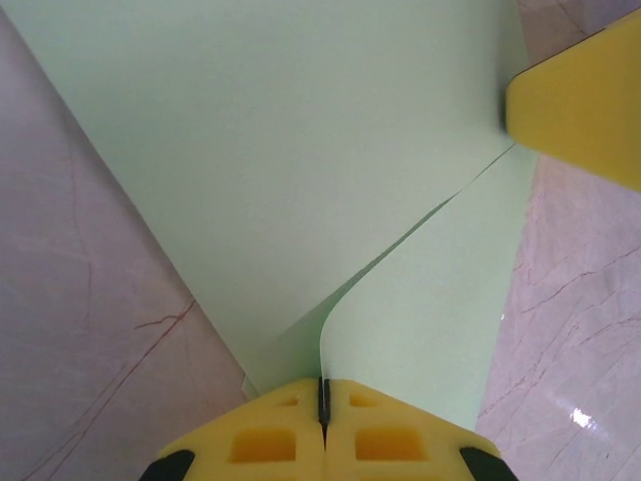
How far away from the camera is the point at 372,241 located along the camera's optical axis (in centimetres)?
9.4

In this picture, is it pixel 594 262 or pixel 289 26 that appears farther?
pixel 594 262

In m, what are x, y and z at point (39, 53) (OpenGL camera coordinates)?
(-0.042, 0.028, -0.062)

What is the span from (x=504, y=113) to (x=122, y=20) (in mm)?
87

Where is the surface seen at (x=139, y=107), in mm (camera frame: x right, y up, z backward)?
(-30, 22, -69)

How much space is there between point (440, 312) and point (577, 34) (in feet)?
0.275

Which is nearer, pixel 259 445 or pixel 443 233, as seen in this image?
pixel 259 445

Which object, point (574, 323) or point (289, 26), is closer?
point (289, 26)

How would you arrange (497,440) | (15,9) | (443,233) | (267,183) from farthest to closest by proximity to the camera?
1. (497,440)
2. (443,233)
3. (267,183)
4. (15,9)

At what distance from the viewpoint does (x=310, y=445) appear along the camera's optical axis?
6.3 cm

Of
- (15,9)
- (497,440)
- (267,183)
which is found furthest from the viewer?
(497,440)

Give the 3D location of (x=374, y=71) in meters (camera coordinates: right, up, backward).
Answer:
(0.011, 0.035, -0.088)

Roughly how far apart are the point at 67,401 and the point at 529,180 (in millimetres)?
117

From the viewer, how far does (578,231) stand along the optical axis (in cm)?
12.7

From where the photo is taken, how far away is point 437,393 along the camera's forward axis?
110 millimetres

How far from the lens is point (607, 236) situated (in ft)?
0.440

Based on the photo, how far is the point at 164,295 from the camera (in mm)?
76

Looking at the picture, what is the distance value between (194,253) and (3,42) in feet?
0.137

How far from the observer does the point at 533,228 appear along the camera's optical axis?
11.7cm

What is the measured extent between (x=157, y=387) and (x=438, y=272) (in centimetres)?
6.8

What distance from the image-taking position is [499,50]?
10.2cm

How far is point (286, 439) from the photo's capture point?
0.229 ft

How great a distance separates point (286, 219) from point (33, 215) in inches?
1.66
